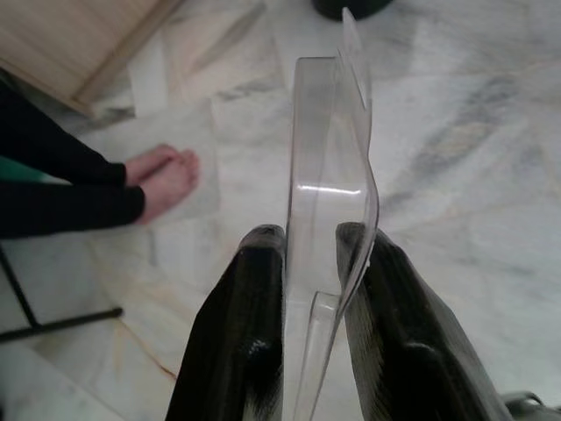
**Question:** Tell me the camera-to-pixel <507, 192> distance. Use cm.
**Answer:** 63.7

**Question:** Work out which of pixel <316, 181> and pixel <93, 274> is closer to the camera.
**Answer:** pixel <316, 181>

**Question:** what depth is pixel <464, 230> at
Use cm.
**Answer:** 64.0

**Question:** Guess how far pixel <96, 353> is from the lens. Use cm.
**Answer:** 84.9

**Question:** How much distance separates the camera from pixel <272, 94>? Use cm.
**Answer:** 85.0

